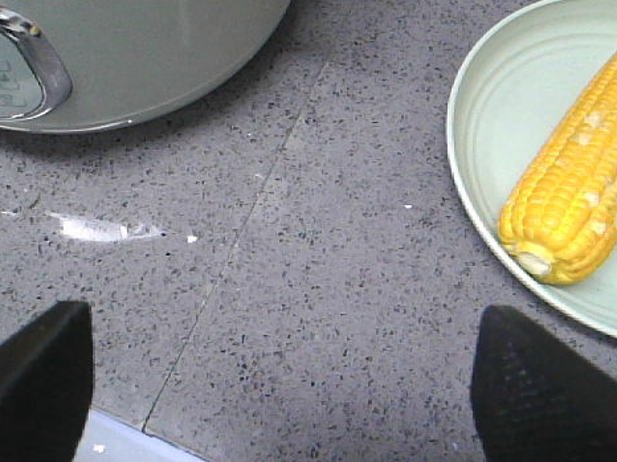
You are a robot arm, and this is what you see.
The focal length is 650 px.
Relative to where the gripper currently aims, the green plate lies 131 millimetres right and 4 millimetres up.
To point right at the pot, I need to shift 101 millimetres left and 44 millimetres up.
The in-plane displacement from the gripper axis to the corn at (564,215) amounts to 117 millimetres right and 41 millimetres down.
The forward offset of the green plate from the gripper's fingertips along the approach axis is 258 millimetres.
